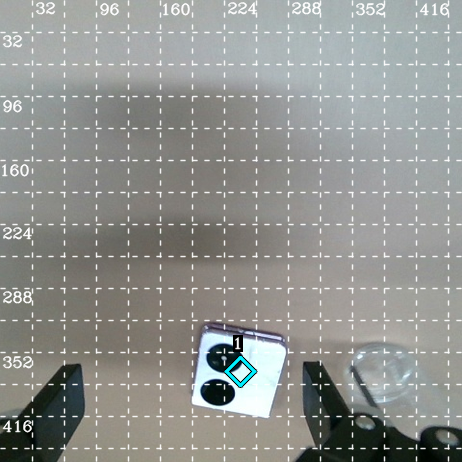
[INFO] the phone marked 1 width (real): 7.5 cm
